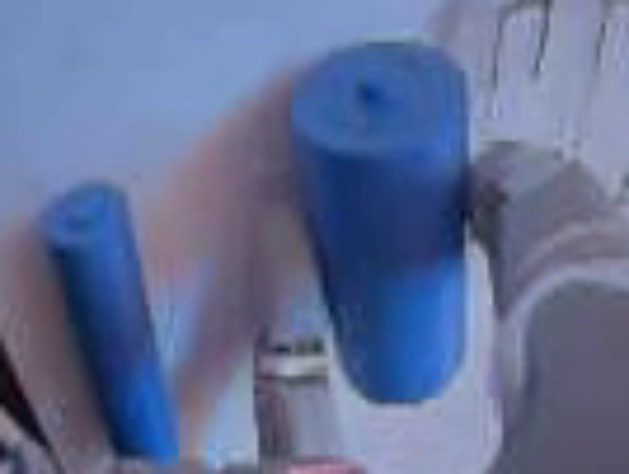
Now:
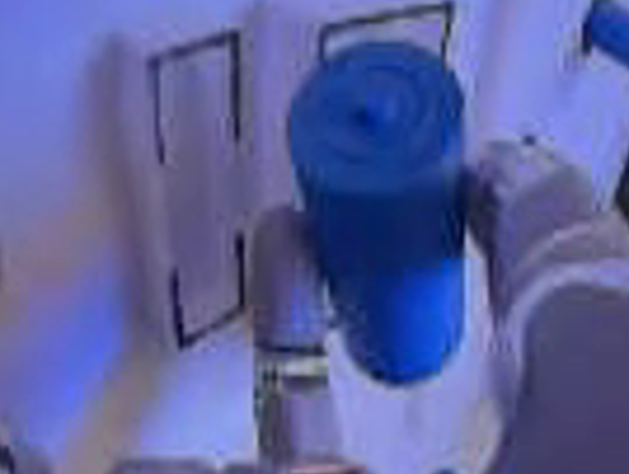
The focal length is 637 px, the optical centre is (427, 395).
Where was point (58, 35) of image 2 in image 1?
out of view
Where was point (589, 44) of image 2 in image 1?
out of view
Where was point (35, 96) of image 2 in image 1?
[425, 23]
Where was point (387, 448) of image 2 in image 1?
hidden
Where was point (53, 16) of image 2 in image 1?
out of view
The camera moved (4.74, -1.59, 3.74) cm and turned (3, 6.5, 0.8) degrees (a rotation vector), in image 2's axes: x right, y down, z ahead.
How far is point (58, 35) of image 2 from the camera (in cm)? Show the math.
In image 1: out of view, so can't triangulate
Estimated depth ≈ 8.4 cm
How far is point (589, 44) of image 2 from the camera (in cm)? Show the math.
In image 1: out of view, so can't triangulate
Estimated depth ≈ 21.8 cm
